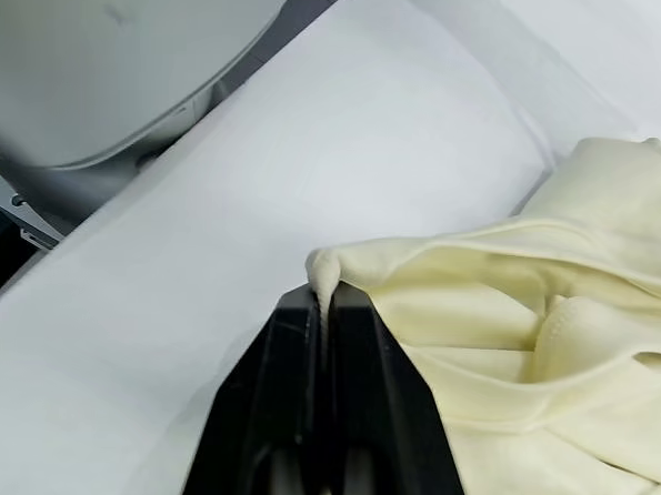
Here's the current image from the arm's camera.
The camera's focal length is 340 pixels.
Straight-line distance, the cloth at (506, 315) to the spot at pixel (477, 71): 17.4 cm.
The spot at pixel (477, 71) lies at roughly 21.8 cm from the camera.
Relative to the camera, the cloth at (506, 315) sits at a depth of 11.0 cm.
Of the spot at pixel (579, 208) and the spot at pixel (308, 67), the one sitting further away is the spot at pixel (308, 67).
